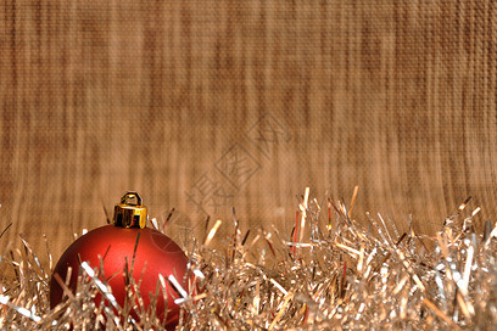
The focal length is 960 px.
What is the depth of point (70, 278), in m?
0.41
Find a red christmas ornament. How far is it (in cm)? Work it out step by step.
Location: (124, 253)
Edges: (71, 245), (183, 276)
Apparent size = sqrt((183 - 71)**2 + (276 - 245)**2) = 116 px
Actual size ~ 5.0 cm
Distance = focal length * actual size / apparent size = 960 * 5.0 / 116 = 41.4 cm
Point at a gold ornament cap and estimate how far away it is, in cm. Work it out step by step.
Location: (130, 212)
Edges: (128, 226), (133, 191)
Apparent size = sqrt((133 - 128)**2 + (226 - 191)**2) = 35 px
Actual size ~ 1.5 cm
Distance = focal length * actual size / apparent size = 960 * 1.5 / 35 = 41.1 cm
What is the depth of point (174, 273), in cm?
41.1
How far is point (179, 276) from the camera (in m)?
0.41
